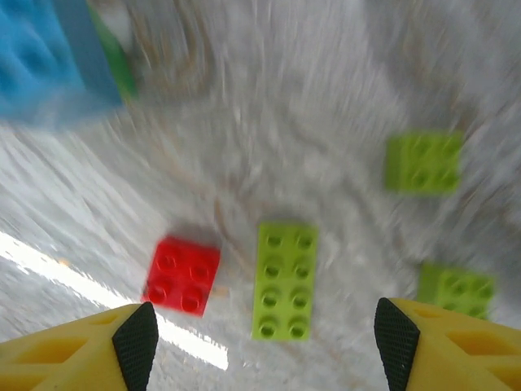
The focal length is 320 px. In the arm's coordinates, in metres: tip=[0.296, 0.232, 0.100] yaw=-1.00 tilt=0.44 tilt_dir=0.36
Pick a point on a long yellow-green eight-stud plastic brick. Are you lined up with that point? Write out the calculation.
Long yellow-green eight-stud plastic brick: pixel (285, 282)
Spot straight below the gripper: (249, 258)
Gap right in the picture: about 0.018 m
Gap up in the picture: about -0.011 m
Picture right, in the arm's axes = (cos(yaw), sin(yaw)) = (cos(-1.00), sin(-1.00)) = (0.540, -0.841)
Picture up, in the arm's axes = (-sin(yaw), cos(yaw)) = (0.841, 0.540)
Move = gap right * picture right + gap up * picture up = 0.018 * (0.540, -0.841) + (-0.011) * (0.841, 0.540) = (0.000, -0.021) m
New position = tip + move = (0.296, 0.232) + (0.000, -0.021) = (0.296, 0.211) m
Length of the move = sqrt(0.000^2 + (-0.021)^2) = 0.021 m
Lined up (within 0.02 m)? 0.021 >= 0.02, so no
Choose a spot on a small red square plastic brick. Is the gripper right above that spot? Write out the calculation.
Small red square plastic brick: pixel (181, 275)
Spot straight below the gripper: (249, 258)
Gap right in the picture: about -0.034 m
Gap up in the picture: about -0.003 m
Picture right, in the arm's axes = (cos(yaw), sin(yaw)) = (cos(-1.00), sin(-1.00)) = (0.540, -0.841)
Picture up, in the arm's axes = (-sin(yaw), cos(yaw)) = (0.841, 0.540)
Move = gap right * picture right + gap up * picture up = -0.034 * (0.540, -0.841) + (-0.003) * (0.841, 0.540) = (-0.021, 0.027) m
New position = tip + move = (0.296, 0.232) + (-0.021, 0.027) = (0.275, 0.259) m
Length of the move = sqrt((-0.021)^2 + 0.027^2) = 0.034 m
Lined up (within 0.02 m)? 0.034 >= 0.02, so no
